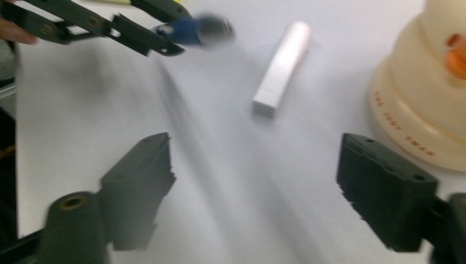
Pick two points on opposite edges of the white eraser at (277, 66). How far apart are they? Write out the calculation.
Real size ≈ 1.8 cm
Endpoints: (270, 63), (291, 73)
Size in the image = √((291 − 270)² + (73 − 63)²) = 23 px
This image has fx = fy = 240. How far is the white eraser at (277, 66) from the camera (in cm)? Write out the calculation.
Depth = focal length × real size ÷ size in the image = 240 × 1.8 ÷ 23 = 18.8 cm
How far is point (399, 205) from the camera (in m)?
0.066
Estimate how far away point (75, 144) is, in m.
0.189
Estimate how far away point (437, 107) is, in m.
0.126
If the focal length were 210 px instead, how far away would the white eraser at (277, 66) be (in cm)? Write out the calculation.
Depth = focal length × real size ÷ size in the image = 210 × 1.8 ÷ 23 = 16.4 cm
